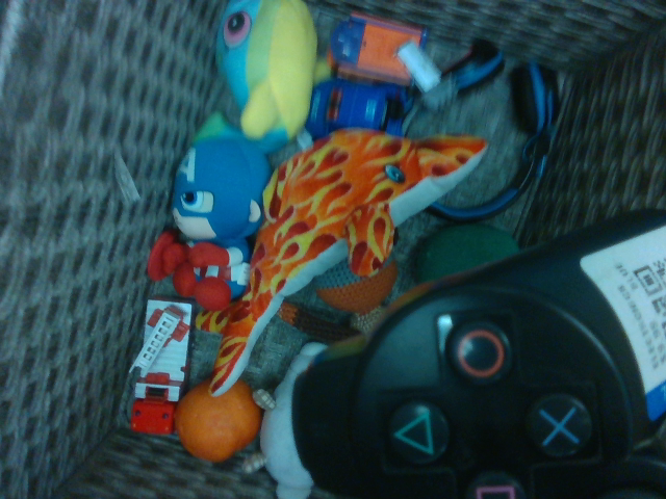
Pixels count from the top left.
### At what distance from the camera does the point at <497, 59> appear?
443 mm

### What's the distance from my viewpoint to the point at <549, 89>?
454 mm

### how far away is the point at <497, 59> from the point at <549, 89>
45 mm

